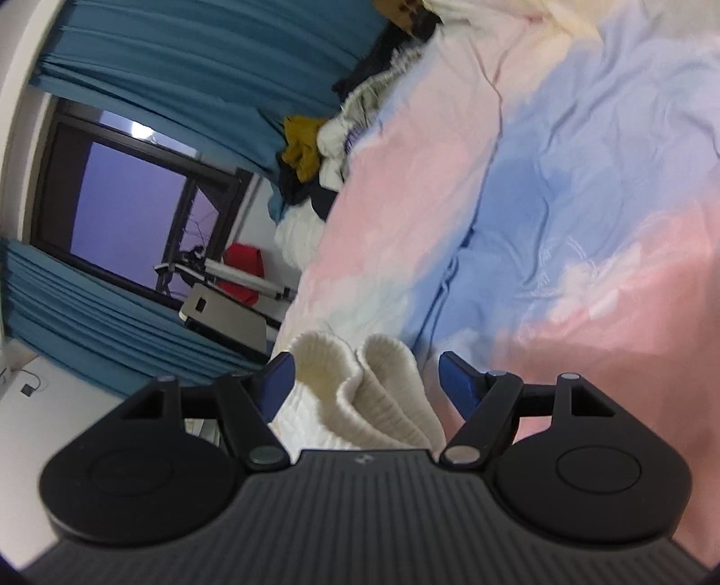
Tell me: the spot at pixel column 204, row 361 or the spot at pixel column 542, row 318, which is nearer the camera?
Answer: spot at pixel column 542, row 318
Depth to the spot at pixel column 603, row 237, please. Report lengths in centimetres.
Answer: 16.8
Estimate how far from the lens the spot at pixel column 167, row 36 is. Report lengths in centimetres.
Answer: 103.3
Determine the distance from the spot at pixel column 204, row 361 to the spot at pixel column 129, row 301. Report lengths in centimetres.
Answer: 61.3
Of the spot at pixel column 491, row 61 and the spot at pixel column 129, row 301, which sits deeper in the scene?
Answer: spot at pixel column 129, row 301
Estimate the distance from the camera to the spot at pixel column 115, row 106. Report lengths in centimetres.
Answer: 109.6
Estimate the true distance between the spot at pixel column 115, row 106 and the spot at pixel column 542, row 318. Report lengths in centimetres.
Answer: 184.2
